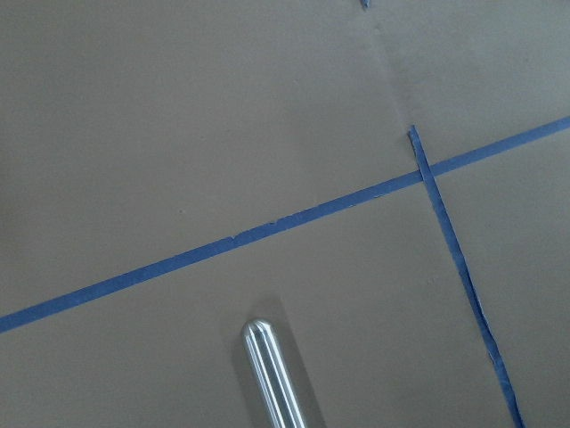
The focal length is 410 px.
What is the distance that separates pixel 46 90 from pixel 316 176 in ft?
0.673

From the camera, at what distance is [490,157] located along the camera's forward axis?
355 mm

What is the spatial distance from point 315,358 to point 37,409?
0.191 meters

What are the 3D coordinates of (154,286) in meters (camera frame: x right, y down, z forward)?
(-0.093, 0.050, 0.294)

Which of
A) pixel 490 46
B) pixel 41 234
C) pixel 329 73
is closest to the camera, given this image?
pixel 41 234

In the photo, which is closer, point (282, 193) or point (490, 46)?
point (282, 193)

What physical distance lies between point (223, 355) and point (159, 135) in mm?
166

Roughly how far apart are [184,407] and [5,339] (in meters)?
0.127

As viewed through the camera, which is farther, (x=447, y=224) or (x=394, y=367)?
(x=447, y=224)

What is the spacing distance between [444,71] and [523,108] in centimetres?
8.0

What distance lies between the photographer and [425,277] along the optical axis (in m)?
0.332

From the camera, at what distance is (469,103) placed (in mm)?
357

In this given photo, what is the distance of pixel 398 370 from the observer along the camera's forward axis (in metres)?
0.320

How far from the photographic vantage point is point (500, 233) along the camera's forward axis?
349 mm

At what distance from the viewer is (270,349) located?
0.303 m

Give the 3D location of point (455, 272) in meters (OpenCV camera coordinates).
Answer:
(0.139, 0.046, 0.338)

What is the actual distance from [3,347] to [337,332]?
9.08 inches

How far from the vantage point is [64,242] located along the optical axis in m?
0.286

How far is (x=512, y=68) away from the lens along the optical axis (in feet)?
1.210

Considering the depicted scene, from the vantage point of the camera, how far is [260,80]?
32.4 cm

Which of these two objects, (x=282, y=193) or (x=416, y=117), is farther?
(x=416, y=117)

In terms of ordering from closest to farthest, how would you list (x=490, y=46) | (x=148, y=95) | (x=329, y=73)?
1. (x=148, y=95)
2. (x=329, y=73)
3. (x=490, y=46)

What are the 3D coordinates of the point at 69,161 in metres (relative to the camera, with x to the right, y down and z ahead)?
(-0.153, -0.039, 0.292)
